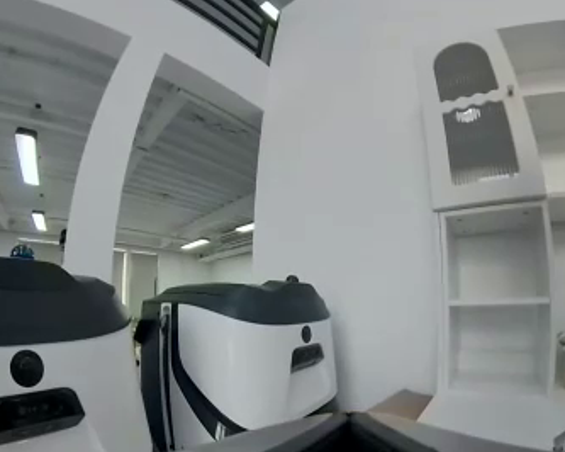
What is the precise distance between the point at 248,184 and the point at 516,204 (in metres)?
3.35

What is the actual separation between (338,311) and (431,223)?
547 millimetres

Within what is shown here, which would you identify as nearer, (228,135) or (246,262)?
(228,135)

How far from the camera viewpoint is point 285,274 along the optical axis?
135.6 cm

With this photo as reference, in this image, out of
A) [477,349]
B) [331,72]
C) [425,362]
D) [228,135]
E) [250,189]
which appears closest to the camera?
[477,349]

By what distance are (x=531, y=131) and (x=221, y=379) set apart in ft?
3.39

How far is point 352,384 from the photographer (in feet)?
3.00

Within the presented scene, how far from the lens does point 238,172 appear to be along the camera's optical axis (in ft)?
10.97

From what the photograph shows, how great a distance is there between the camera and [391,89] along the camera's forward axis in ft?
3.75

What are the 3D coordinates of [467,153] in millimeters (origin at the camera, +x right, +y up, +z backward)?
(483, 225, -591)

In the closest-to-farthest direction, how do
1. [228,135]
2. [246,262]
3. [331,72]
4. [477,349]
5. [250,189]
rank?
[477,349] → [331,72] → [228,135] → [250,189] → [246,262]

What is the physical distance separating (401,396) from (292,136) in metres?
1.48

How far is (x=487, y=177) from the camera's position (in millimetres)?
535

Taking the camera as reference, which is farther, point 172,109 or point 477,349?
point 172,109

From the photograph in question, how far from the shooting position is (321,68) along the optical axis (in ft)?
5.18

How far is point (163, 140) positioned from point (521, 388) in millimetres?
3205

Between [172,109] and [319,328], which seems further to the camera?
[172,109]

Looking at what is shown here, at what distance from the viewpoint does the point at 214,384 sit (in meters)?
0.59

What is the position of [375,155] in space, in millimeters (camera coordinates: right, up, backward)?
(398, 328, -1106)

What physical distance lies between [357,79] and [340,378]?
1.52 m

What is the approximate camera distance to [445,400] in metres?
0.43

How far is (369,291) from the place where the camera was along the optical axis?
3.177 feet

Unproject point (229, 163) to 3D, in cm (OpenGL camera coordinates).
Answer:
(-61.9, 72.7, -315.3)
